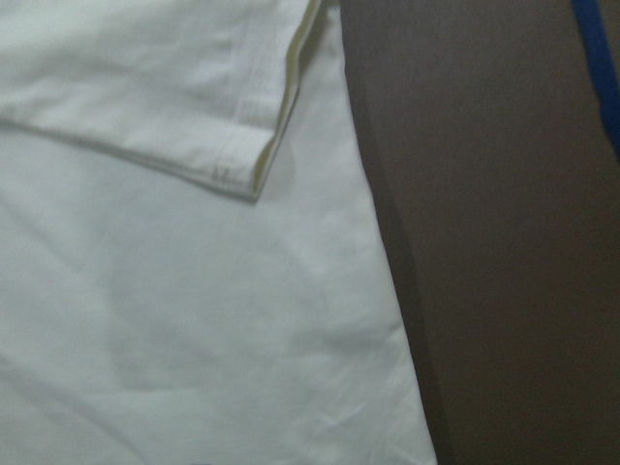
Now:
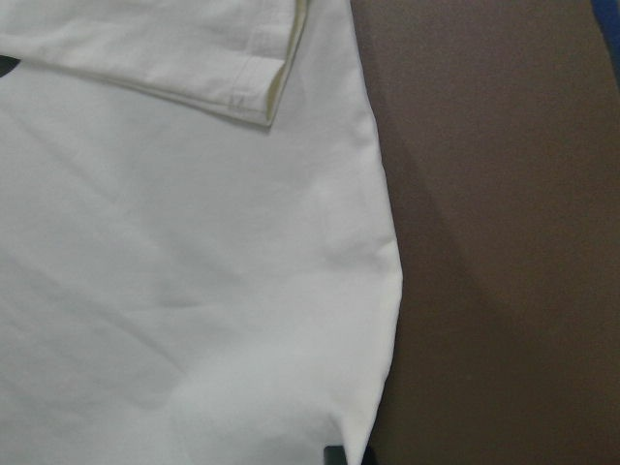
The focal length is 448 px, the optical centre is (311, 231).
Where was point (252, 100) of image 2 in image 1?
[238, 172]
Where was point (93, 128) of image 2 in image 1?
[62, 193]
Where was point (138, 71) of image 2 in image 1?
[115, 135]
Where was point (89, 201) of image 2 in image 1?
[53, 272]
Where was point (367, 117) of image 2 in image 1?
[364, 191]
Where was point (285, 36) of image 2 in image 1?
[275, 107]
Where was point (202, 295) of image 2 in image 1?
[178, 381]
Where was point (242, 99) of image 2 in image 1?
[227, 170]
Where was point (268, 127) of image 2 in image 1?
[255, 199]
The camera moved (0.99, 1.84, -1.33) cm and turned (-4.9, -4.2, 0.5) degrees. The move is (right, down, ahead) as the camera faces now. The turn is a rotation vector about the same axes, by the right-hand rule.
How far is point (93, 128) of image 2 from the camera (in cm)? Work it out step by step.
Same point in image 1: (62, 193)
Lens distortion: small
Without the rotation = (62, 193) rotated by (4.9, 4.2, -0.5) degrees = (101, 158)
Parallax in y = 158 - 128 = 30 px
Pixels from centre = 158 - 231 = -73 px
Depth = (focal length * move down - pixels from centre * move ahead) / parallax = (448 * 1.84 - (-73) * (-1.33)) / 30 = (824.32 - 97.09) / 30 = 727.23 / 30 = 24.2 cm
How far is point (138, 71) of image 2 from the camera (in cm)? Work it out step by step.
Same point in image 1: (115, 135)
Lens distortion: small
Without the rotation = (115, 135) rotated by (4.9, 4.2, -0.5) degrees = (148, 99)
Parallax in y = 99 - 71 = 28 px
Pixels from centre = 99 - 231 = -132 px
Depth = (focal length * move down - pixels from centre * move ahead) / parallax = (448 * 1.84 - (-132) * (-1.33)) / 28 = (824.32 - 175.56) / 28 = 648.76 / 28 = 23.2 cm
